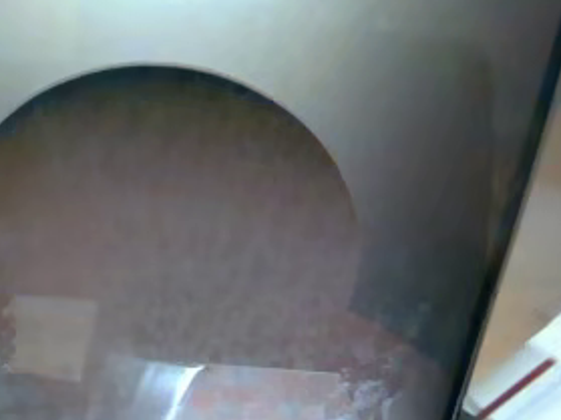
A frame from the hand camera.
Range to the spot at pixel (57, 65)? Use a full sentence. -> The distance between the lens and the spot at pixel (57, 65) is 6.1 centimeters.
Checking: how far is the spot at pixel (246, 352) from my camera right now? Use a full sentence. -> The spot at pixel (246, 352) sits 7.9 centimeters from the camera.
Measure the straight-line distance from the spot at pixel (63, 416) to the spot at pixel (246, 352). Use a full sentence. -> A string stretched from the spot at pixel (63, 416) to the spot at pixel (246, 352) would measure 2.5 centimeters.
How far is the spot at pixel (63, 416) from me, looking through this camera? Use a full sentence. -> In this image, the depth of the spot at pixel (63, 416) is roughly 8.0 centimeters.
